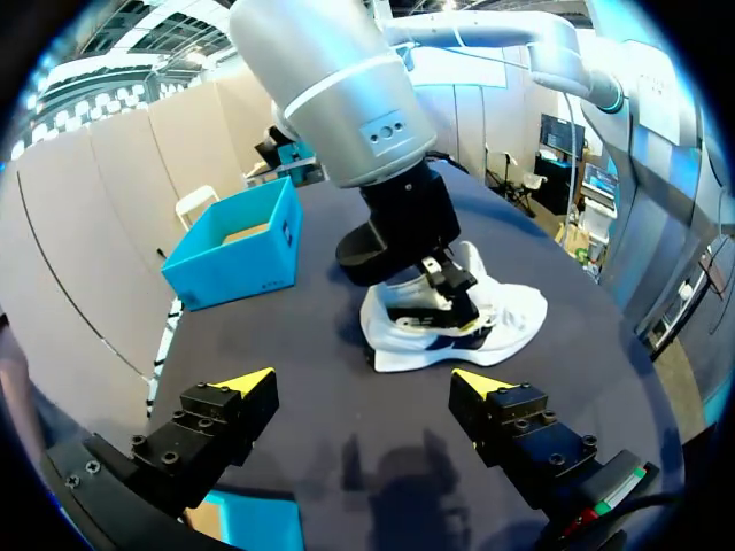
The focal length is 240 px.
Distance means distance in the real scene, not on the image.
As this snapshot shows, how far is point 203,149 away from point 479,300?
9.107 feet

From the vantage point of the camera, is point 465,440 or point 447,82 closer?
point 465,440

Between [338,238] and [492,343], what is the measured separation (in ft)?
1.47

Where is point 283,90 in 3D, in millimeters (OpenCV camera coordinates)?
(-54, -125, 115)

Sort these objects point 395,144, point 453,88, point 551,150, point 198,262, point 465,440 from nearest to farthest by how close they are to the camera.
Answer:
point 395,144 → point 465,440 → point 198,262 → point 453,88 → point 551,150

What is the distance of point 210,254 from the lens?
408 mm

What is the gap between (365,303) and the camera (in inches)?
11.79

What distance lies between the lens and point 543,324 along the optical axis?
32.7cm

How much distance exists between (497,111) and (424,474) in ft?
8.60

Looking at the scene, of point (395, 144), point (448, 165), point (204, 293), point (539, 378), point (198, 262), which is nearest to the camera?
point (395, 144)

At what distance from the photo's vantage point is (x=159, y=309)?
1439mm

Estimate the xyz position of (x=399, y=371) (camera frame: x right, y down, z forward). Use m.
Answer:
(0.048, 0.127, 0.326)

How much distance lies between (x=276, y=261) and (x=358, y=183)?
0.34 meters

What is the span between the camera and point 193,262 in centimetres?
40.9

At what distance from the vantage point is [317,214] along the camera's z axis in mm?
749

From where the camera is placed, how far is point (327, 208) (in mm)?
765

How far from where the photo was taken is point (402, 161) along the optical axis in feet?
0.47

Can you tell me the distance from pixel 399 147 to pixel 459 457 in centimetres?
32.1

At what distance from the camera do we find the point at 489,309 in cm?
27.7

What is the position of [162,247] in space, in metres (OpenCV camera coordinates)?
(-1.797, -0.305, 1.585)

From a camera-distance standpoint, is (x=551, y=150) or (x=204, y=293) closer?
(x=204, y=293)

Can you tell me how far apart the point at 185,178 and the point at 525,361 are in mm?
2809

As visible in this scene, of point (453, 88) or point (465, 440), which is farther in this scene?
point (453, 88)
